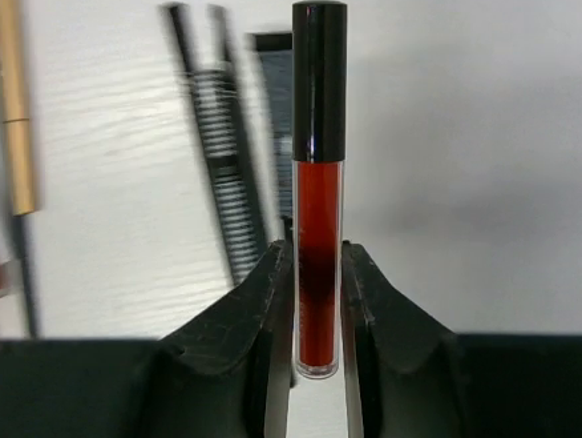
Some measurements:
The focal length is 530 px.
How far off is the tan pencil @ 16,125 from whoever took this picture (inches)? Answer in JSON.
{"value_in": 8.7}
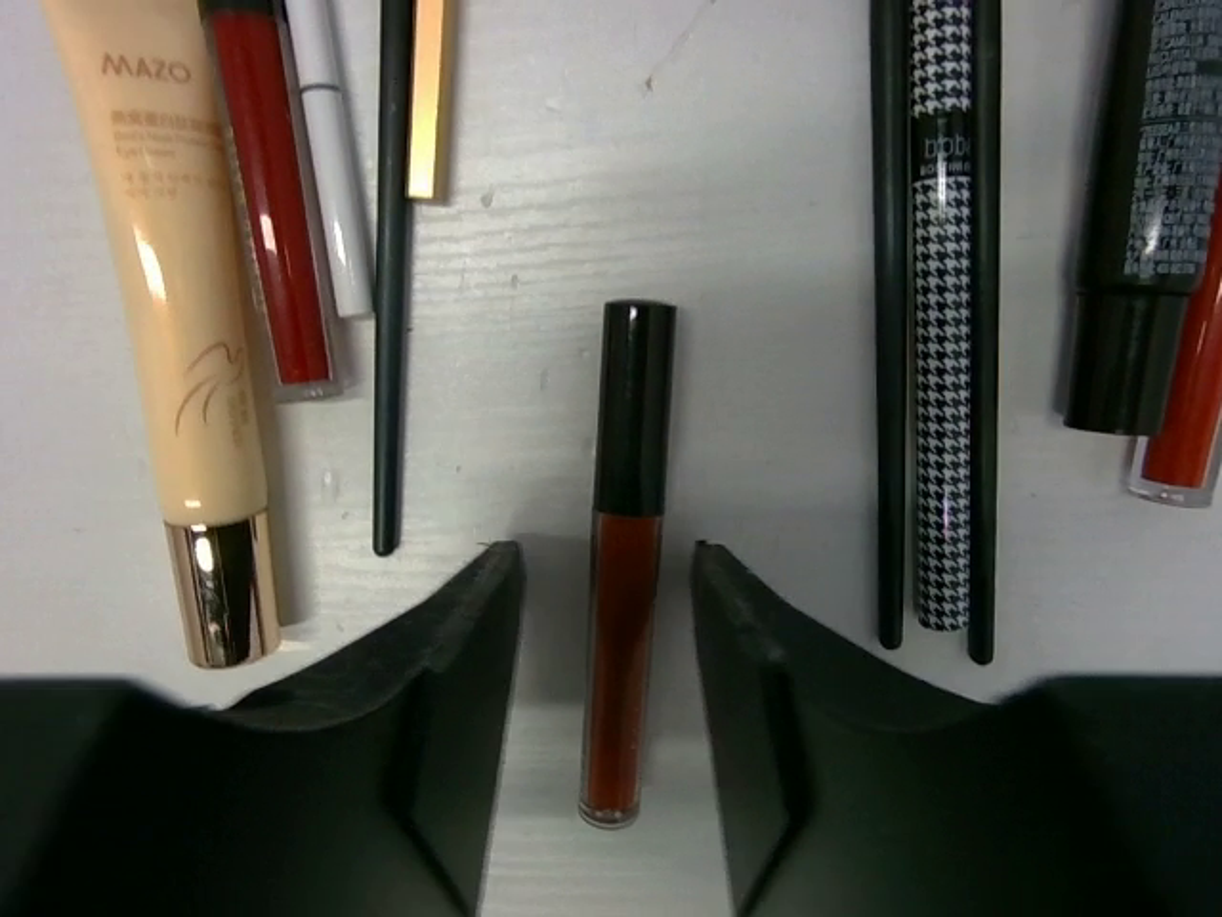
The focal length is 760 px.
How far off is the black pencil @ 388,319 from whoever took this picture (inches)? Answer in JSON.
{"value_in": 5.5}
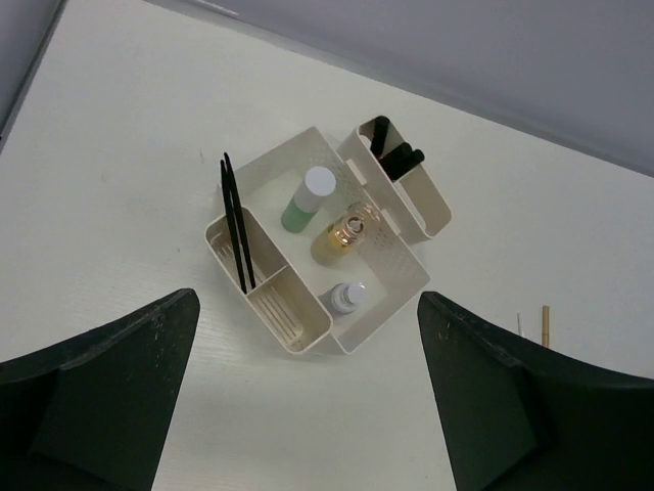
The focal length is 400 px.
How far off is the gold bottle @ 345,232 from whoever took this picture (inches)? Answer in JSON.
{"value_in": 15.2}
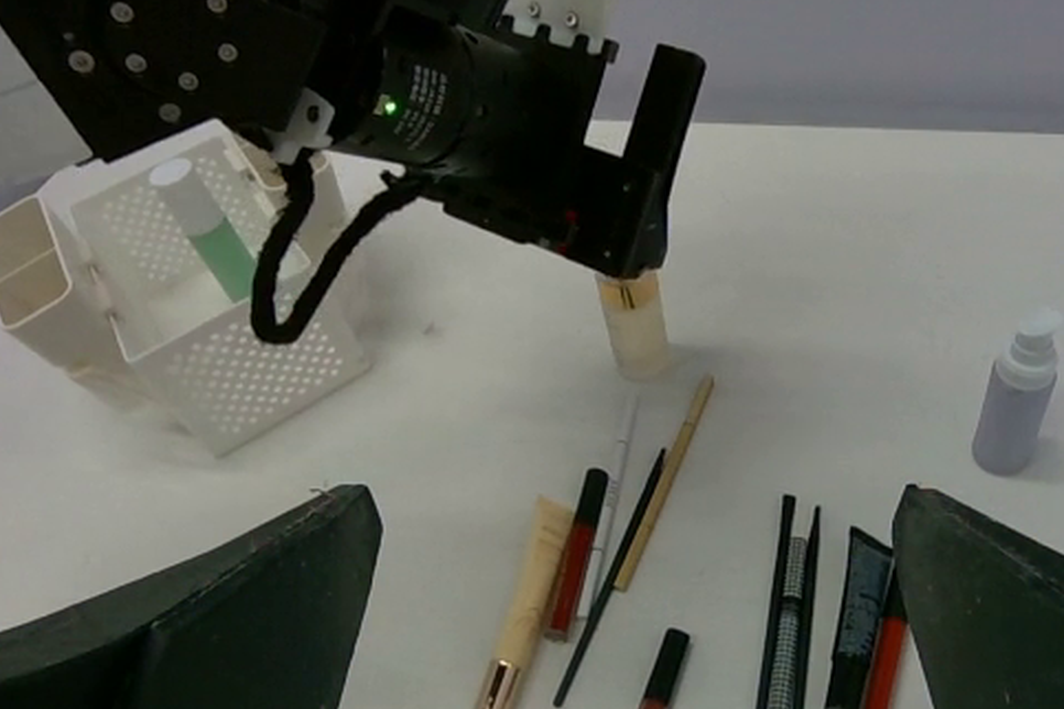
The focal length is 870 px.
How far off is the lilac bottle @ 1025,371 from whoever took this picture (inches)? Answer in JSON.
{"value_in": 16.5}
